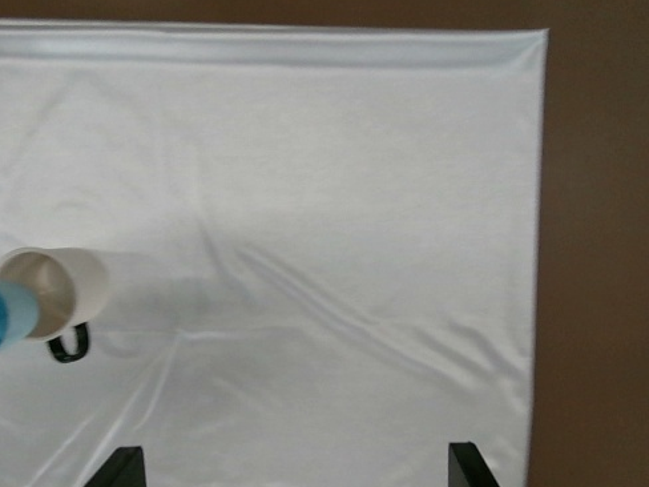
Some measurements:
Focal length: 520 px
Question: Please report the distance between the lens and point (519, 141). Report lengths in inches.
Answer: I'd estimate 20.5 inches.

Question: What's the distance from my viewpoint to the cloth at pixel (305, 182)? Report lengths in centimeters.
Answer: 52.8 centimeters or so.

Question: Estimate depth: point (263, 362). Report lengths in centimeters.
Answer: About 52.7 centimeters.

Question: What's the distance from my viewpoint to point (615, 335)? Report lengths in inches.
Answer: Roughly 20.4 inches from the viewpoint.

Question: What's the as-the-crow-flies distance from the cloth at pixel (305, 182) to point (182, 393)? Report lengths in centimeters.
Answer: 25.2 centimeters

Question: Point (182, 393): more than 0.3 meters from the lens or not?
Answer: yes

